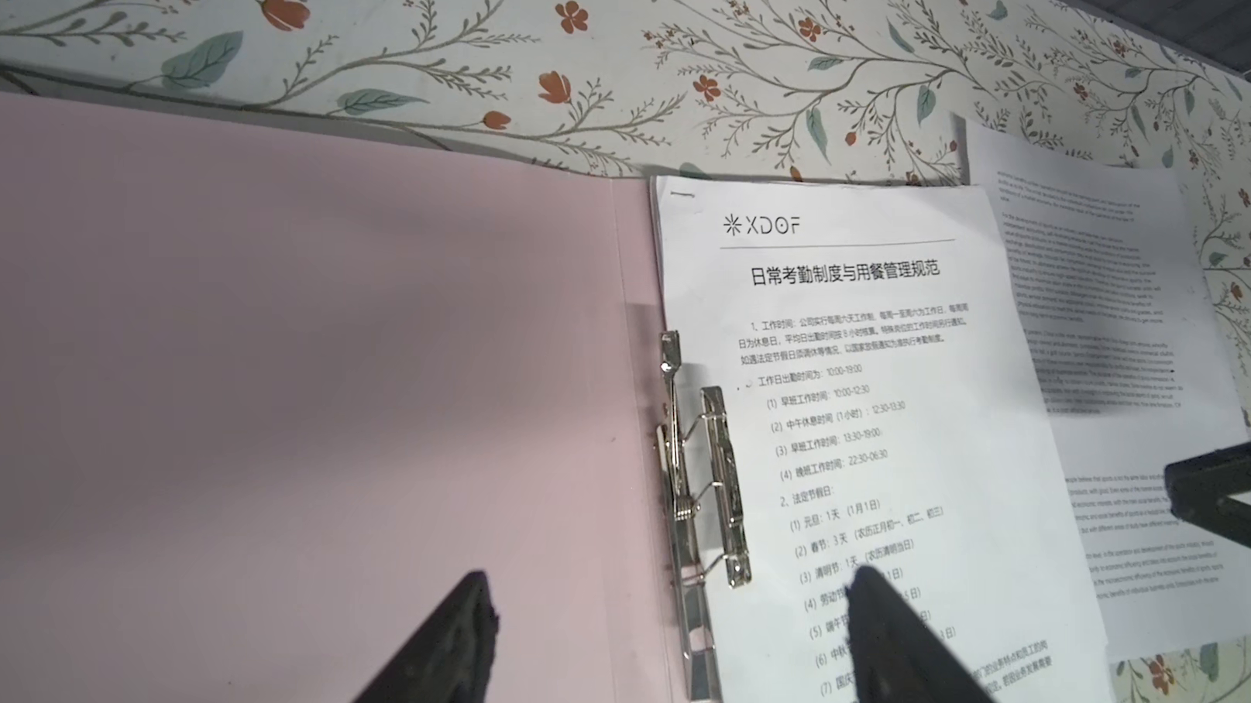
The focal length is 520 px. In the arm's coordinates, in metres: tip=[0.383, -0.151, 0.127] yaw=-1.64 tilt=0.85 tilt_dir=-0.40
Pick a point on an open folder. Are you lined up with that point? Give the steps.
Open folder: pixel (286, 360)
Going straight down, the gripper lands at: (557, 546)
Offset right in the image ≈ -0.095 m
Offset up in the image ≈ 0.058 m
Image right, in the arm's axes = (cos(yaw), sin(yaw)) = (cos(-1.64), sin(-1.64)) = (-0.069, -0.998)
Image up, in the arm's axes = (-sin(yaw), cos(yaw)) = (0.998, -0.069)
Move = offset right * image right + offset up * image up = -0.095 * (-0.069, -0.998) + 0.058 * (0.998, -0.069) = (0.064, 0.091) m
Goal = tip + move = (0.383, -0.151) + (0.064, 0.091) = (0.447, -0.060) m
Distance to move = sqrt(0.064^2 + 0.091^2) = 0.111 m
Lined up (within 0.02 m)? 0.111 >= 0.02, so no
